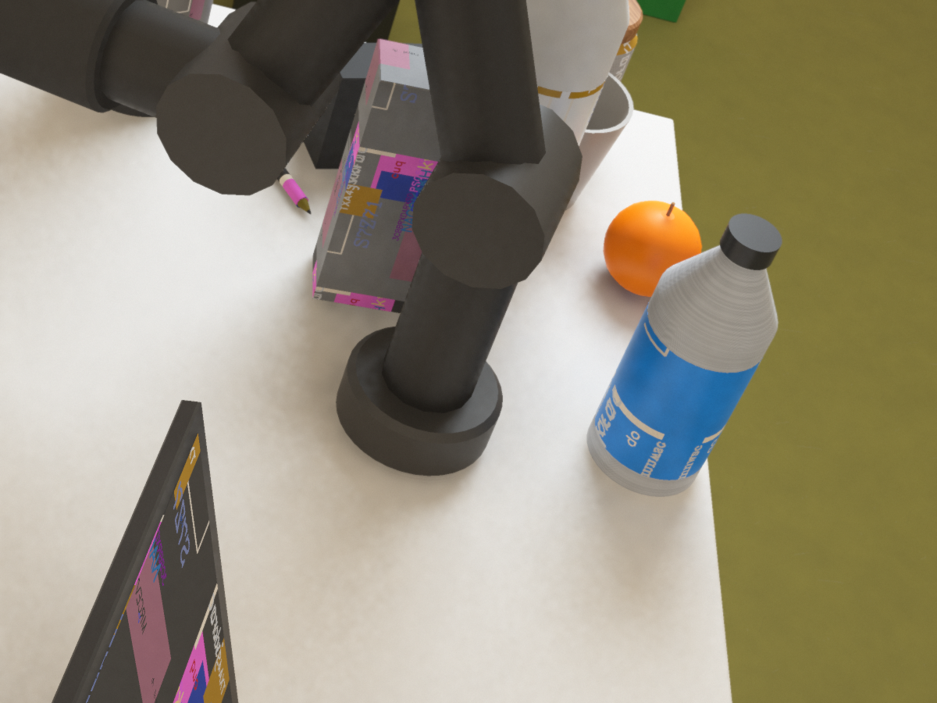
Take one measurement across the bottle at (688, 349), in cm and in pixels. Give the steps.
Real size ≈ 6.8 cm
Edge pixels: (638, 325), (749, 380)
Size in pixels = √((749 − 638)² + (380 − 325)²) = 124 px
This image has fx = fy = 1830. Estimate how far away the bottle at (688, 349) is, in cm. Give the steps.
Depth = focal length × real size ÷ size in pixels = 1830 × 6.8 ÷ 124 = 100.4 cm
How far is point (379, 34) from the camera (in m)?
2.693
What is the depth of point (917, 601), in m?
2.335
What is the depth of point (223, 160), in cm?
89.6
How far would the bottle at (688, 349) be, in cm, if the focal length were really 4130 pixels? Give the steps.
Depth = focal length × real size ÷ size in pixels = 4130 × 6.8 ÷ 124 = 226.5 cm
